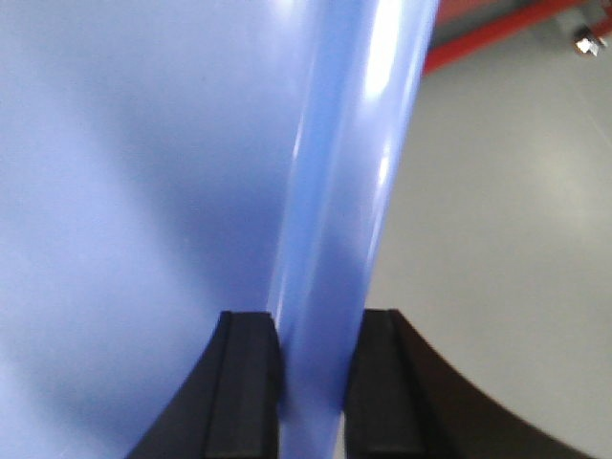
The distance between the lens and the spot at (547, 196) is 46.1 inches.
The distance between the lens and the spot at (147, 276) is 6.3 inches.
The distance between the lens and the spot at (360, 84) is 4.3 inches.
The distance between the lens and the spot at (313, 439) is 4.4 inches.
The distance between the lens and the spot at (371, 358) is 3.8 inches.
